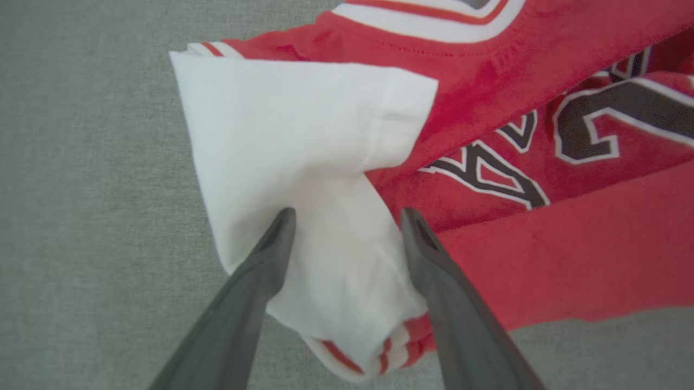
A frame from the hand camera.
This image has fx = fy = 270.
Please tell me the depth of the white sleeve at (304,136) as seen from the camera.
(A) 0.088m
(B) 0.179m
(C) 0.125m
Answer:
(A) 0.088m
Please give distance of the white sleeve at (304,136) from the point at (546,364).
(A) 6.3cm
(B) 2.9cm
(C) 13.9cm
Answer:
(C) 13.9cm
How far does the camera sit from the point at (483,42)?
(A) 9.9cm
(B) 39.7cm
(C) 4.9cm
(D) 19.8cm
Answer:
(A) 9.9cm
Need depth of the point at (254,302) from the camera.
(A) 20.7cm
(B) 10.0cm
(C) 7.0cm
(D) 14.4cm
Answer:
(C) 7.0cm
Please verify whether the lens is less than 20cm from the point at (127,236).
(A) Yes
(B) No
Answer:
(A) Yes
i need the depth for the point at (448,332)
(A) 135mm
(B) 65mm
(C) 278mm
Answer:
(B) 65mm
